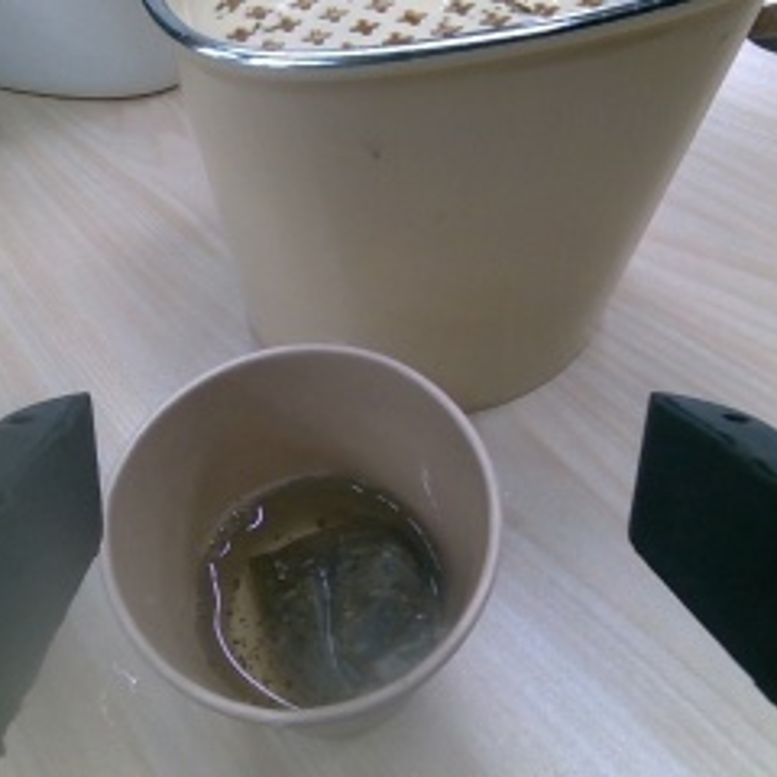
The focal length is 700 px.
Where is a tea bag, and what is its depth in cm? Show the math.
Position in the image: (348, 584)
Opposite edges: (267, 640), (438, 572)
Size in the image = √((438 − 267)² + (640 − 572)²) = 184 px
Actual size ≈ 4.3 cm
Depth = focal length × actual size / size in the image = 700 × 4.3 / 184 = 16.4 cm
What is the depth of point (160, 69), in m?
0.350
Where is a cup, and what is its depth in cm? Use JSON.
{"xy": [305, 409], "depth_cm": 16.3}
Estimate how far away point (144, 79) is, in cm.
35.2
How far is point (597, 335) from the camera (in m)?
0.245
